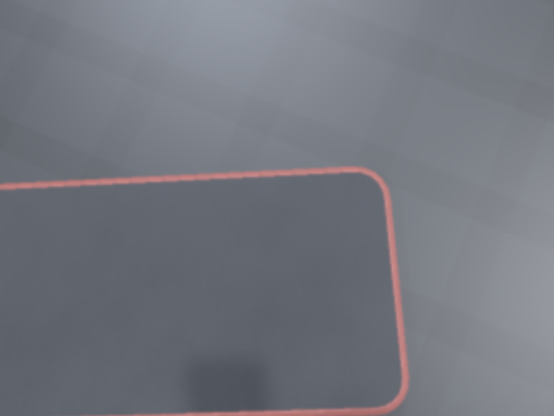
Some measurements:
Taking depth into account, what's the distance between the phone near 148,301 and the point at 530,330? Answer in metres.

0.113 m.

how far apart the point at 0,119 and the point at 50,177
Answer in metres.

0.027 m.

Let me know the depth of the point at 0,119. Answer in metres.

0.226 m.

